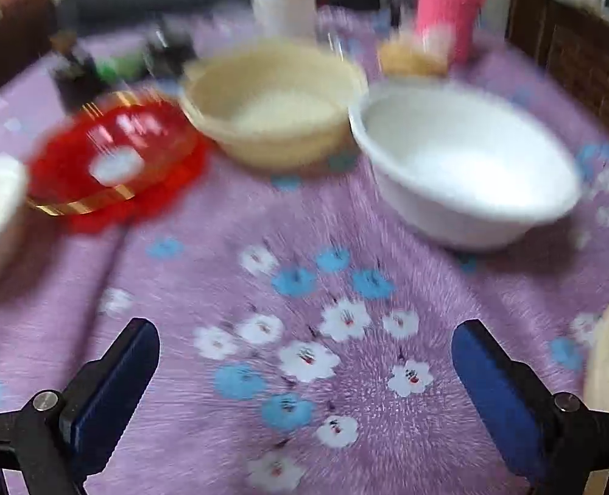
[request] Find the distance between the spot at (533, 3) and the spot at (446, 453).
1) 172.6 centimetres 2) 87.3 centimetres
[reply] 1
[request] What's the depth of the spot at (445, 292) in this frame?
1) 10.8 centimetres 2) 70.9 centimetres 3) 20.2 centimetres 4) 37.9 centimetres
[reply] 3
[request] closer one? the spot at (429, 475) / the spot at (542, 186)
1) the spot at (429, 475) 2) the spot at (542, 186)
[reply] 1
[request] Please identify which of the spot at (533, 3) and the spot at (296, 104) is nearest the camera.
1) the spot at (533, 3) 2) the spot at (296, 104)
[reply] 2
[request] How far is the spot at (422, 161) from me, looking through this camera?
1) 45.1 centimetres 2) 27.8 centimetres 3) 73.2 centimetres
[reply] 2
